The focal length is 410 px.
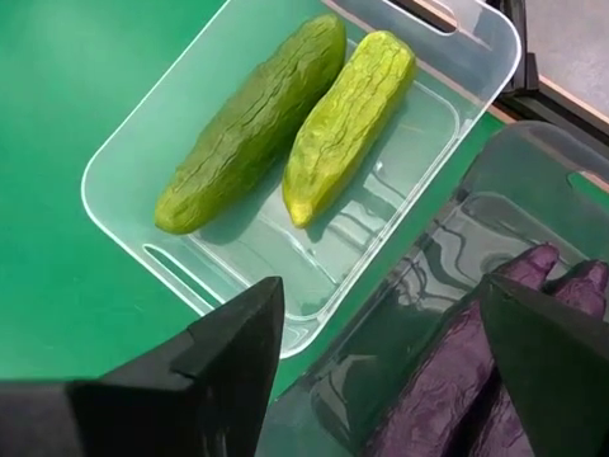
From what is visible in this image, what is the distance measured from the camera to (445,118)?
262 millimetres

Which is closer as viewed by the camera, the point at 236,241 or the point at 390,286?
the point at 390,286

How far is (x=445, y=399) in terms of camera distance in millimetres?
192

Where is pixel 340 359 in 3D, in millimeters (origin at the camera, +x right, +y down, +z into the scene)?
(22, 79, 248)

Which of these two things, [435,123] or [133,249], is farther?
[435,123]

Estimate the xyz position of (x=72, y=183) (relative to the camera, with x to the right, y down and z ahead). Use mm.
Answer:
(-163, -32, 303)

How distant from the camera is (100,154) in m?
0.206

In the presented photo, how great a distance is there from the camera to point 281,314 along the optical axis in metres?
0.105

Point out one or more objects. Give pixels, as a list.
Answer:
- clear bin [477, 37]

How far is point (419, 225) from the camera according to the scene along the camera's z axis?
10.12 inches

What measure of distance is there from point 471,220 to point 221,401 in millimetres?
215

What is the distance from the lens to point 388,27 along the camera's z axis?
251 mm

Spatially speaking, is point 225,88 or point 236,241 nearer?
point 225,88

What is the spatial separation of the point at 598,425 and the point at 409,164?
8.58 inches

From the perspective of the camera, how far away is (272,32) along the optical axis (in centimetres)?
25.2

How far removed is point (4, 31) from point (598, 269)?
0.451m

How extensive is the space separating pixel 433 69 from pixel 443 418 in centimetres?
21.0

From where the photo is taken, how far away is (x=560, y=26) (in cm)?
106.3
